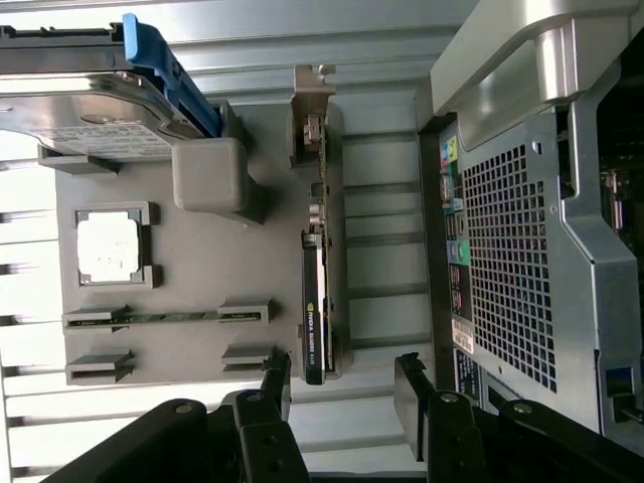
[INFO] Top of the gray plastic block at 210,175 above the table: 0.147m
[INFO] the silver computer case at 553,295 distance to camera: 0.165m
